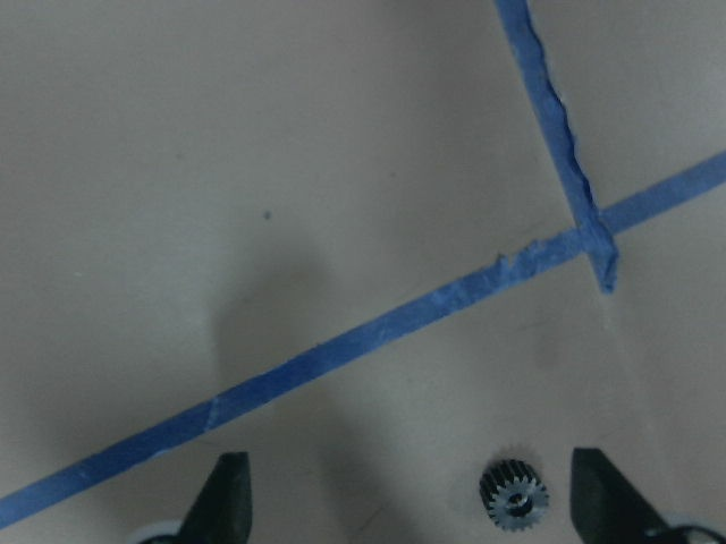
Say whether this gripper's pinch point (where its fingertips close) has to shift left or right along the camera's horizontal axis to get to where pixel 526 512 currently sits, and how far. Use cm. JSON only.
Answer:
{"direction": "right", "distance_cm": 4.3}

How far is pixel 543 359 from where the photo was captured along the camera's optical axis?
18.0cm

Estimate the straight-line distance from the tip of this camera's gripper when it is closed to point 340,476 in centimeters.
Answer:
3.4

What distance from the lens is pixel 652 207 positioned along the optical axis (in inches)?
6.81

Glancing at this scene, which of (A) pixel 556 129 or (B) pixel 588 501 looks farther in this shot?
(A) pixel 556 129

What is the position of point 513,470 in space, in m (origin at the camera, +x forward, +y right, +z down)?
(0.181, 0.051, 0.068)

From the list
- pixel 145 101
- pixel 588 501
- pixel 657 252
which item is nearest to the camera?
pixel 588 501

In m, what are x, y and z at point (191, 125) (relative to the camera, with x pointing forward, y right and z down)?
(0.158, -0.052, -0.045)

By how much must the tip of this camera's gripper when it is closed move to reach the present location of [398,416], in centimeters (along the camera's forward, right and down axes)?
(2.0, -0.1, -0.9)

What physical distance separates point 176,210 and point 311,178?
4.3cm

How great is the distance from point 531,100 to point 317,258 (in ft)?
0.27

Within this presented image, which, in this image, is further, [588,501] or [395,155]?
[395,155]

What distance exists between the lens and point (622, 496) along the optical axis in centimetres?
11.8

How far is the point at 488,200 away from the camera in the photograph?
0.17 m

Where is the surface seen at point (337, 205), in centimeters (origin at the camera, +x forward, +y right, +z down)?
(16.5, -0.9, -2.2)

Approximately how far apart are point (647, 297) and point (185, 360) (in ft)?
0.51

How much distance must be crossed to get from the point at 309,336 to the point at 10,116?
110 millimetres

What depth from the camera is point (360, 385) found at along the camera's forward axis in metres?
0.18

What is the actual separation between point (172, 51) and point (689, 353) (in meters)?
0.20

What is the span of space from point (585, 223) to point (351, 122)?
83 millimetres

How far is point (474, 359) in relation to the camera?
178 millimetres

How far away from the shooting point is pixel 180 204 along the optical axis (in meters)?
0.16

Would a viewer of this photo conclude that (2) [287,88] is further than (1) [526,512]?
No

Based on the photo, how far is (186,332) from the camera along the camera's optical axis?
0.17 metres

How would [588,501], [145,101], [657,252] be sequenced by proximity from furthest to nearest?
[657,252]
[145,101]
[588,501]

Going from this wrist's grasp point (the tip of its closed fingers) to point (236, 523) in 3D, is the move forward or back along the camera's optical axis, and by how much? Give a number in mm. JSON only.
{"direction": "back", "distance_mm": 28}

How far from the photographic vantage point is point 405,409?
0.18 m
